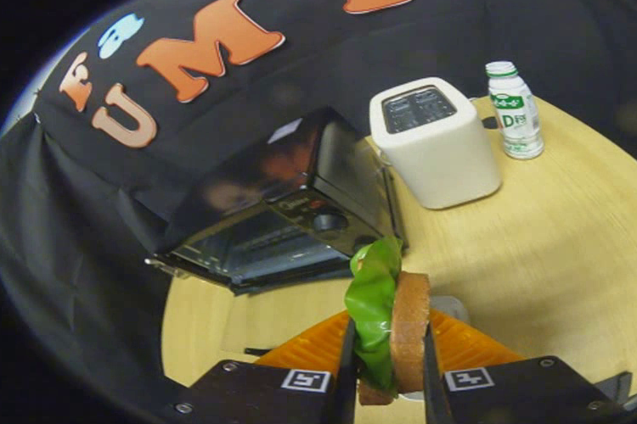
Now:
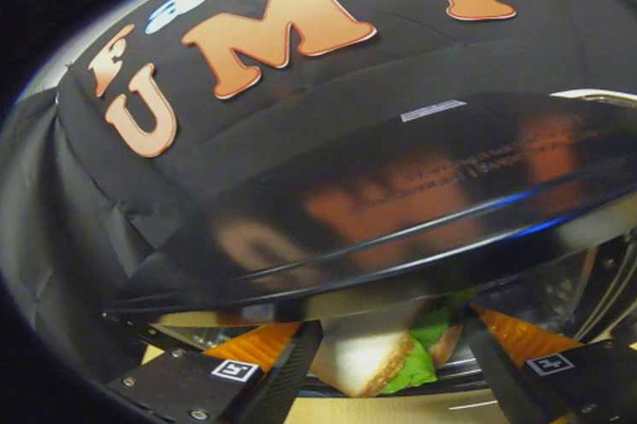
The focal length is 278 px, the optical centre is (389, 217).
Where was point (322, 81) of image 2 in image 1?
[254, 80]
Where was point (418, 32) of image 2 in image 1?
[317, 34]
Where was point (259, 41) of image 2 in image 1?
[197, 57]
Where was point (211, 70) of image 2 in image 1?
[169, 83]
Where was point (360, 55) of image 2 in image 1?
[278, 57]
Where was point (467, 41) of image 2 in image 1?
[366, 30]
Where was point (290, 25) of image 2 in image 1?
[217, 42]
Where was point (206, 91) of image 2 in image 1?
[171, 98]
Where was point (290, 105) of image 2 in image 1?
[235, 99]
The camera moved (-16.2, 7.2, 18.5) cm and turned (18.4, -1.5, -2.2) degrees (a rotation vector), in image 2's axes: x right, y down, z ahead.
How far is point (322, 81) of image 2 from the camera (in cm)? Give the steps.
Match in image 1: (254, 80)
Lens distortion: too large to triangulate
Estimated depth ≈ 39.2 cm
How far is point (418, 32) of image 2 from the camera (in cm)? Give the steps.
Match in image 1: (317, 34)
Lens distortion: too large to triangulate
Estimated depth ≈ 34.6 cm
